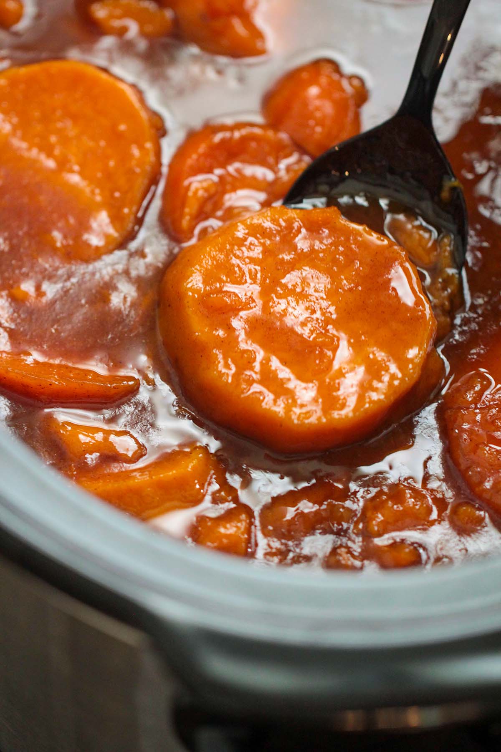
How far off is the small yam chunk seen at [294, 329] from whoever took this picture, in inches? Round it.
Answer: about 10 inches
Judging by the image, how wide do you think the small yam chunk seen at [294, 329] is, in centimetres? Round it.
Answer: about 6 centimetres
